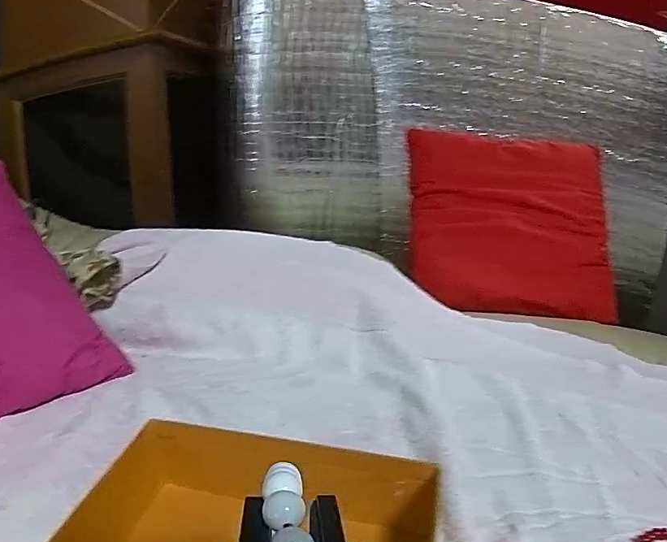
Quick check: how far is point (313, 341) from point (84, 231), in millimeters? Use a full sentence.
In the real scene, point (313, 341) and point (84, 231) are separated by 523mm, point to point.
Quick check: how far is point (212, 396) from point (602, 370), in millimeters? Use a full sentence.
In the real scene, point (212, 396) and point (602, 370) are separated by 456mm, point to point.
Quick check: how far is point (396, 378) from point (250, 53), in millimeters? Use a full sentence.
In the real scene, point (396, 378) and point (250, 53) are separated by 809mm, point to point.
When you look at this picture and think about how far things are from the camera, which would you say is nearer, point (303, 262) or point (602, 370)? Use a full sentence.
Between point (303, 262) and point (602, 370), the lens is nearest to point (602, 370).
